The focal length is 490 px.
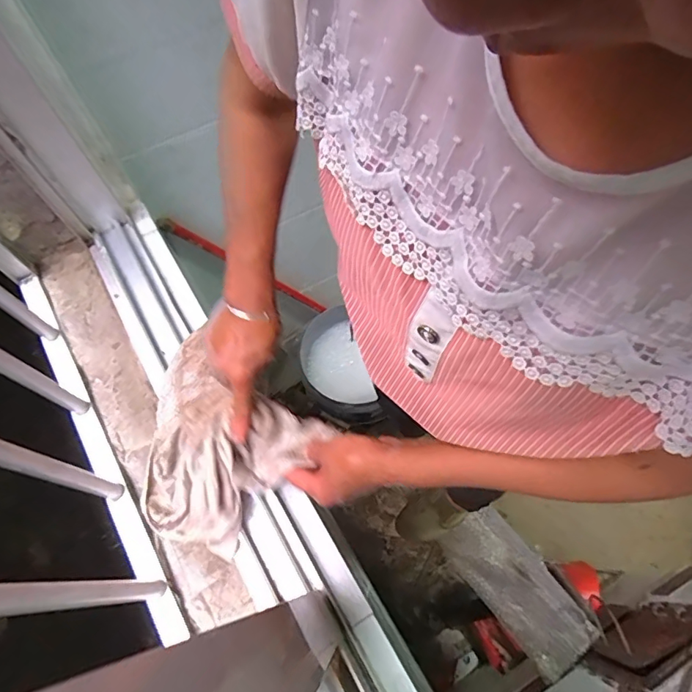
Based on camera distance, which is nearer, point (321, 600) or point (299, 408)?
point (321, 600)

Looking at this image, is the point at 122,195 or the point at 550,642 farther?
the point at 550,642

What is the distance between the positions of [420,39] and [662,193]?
12.3 centimetres

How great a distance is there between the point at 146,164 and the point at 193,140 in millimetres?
92

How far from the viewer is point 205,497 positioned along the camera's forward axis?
53.3 cm

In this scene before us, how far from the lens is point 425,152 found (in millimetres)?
244

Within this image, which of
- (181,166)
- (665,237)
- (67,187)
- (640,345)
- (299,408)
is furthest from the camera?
(299,408)

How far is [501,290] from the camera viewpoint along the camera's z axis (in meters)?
0.236

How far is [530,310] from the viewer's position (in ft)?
0.781

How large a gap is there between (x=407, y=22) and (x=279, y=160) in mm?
262

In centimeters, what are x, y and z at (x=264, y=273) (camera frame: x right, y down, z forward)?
(-8.4, -7.5, 50.3)

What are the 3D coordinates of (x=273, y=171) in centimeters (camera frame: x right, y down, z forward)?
(-7.0, -16.7, 46.4)

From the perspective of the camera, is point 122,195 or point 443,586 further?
point 443,586

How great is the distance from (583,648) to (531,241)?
1.208 m

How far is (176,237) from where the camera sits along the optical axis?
96.0 cm

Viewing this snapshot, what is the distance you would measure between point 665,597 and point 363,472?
3.598 ft

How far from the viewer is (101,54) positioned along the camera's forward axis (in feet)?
2.078

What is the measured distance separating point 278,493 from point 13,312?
435mm

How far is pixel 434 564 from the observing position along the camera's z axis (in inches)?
64.83

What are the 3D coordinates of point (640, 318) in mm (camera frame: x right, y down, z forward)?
(129, -12, 213)

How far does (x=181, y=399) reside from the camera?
595 millimetres

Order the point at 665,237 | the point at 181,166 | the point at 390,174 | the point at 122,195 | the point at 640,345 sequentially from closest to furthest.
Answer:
1. the point at 665,237
2. the point at 640,345
3. the point at 390,174
4. the point at 122,195
5. the point at 181,166

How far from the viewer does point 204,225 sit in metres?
0.987
